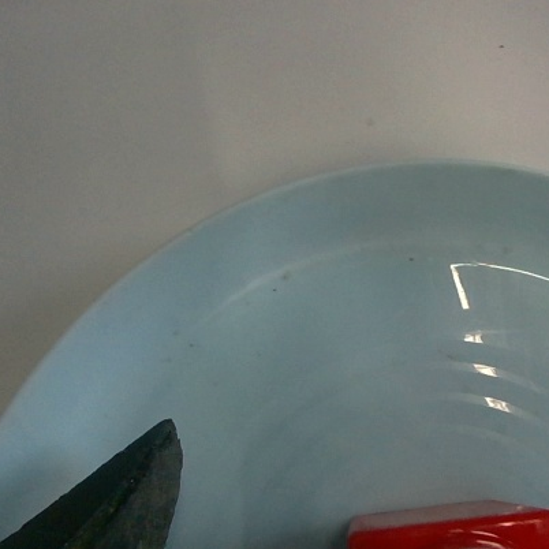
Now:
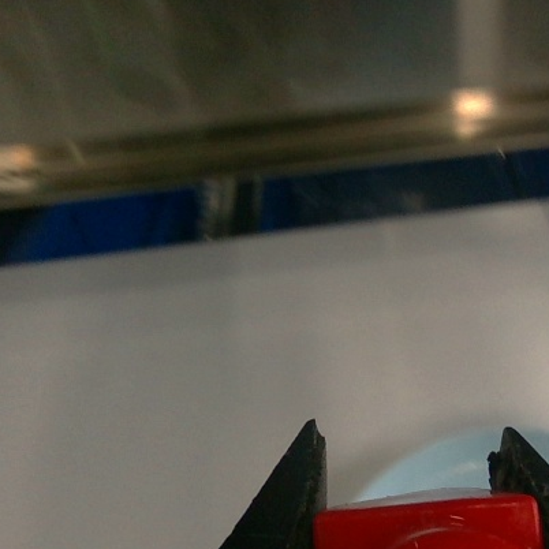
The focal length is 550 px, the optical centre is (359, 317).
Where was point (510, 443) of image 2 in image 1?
on the gripper
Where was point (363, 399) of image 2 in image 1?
[121, 196]
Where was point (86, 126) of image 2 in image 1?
out of view
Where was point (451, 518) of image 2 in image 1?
on the gripper
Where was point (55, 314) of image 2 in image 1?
out of view
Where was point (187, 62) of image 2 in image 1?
out of view
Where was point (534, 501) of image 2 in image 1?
on the gripper
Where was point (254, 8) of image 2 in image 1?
out of view
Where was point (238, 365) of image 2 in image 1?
out of view
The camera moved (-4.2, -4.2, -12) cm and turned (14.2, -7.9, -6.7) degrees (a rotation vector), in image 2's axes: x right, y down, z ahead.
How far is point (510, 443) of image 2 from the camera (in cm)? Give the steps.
In image 1: it moves with the camera, so can't triangulate
Depth ≈ 9.2 cm
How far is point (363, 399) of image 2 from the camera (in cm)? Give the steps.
In image 1: (121, 196)
Lens distortion: small
Without the rotation = (121, 196) rotated by (-14.2, 7.9, 6.7) degrees = (218, 316)
Shift in x = 218 − 363 = -145 px
Pixels from centre = 218 − 359 = -141 px
Depth = (focal length × move right − pixels from centre × move ahead) ÷ shift = (550 × (-4.2) − (-141) × (-12)) ÷ (-145) = (-2310 − 1692) ÷ (-145) = -4002 ÷ (-145) = 27.6 cm
